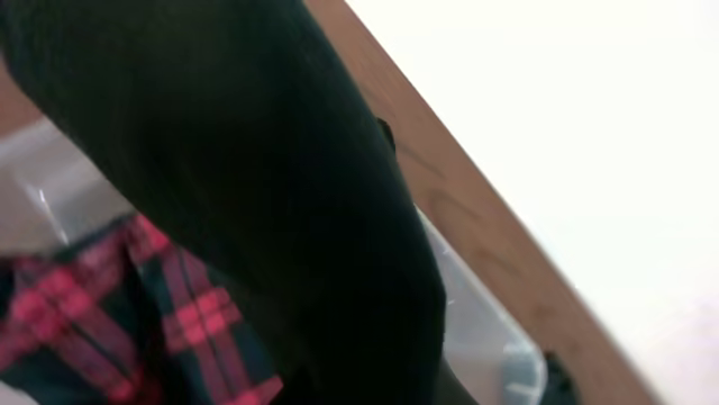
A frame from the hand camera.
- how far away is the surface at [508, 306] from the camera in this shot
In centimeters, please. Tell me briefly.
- The camera is 51.8 cm from the surface at [508, 306].
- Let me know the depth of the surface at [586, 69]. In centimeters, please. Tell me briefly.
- 39.4 cm or so.
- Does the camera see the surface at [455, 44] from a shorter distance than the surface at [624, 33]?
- no
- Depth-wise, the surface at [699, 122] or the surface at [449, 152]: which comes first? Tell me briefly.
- The surface at [699, 122].
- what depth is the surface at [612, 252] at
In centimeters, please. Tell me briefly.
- Roughly 52.1 cm.
